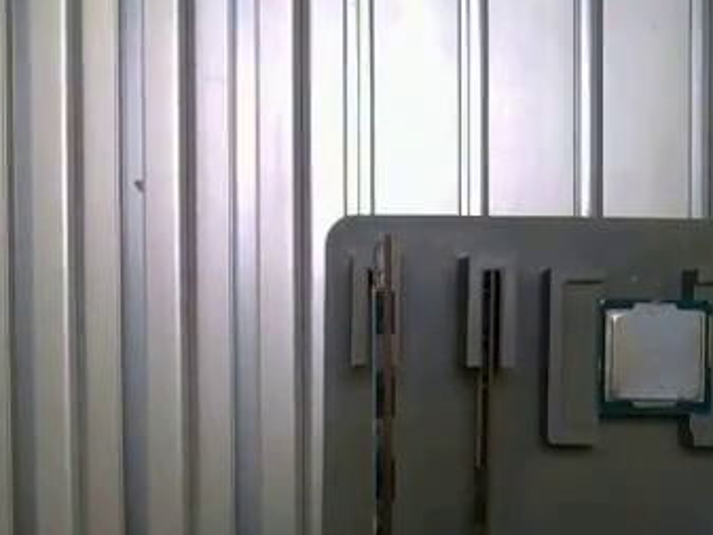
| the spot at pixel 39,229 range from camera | 0.288 m. |
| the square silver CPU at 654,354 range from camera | 0.269 m. |
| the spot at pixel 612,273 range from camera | 0.281 m. |
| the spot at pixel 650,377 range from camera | 0.269 m. |
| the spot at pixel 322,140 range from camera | 0.291 m. |
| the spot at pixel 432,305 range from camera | 0.280 m. |
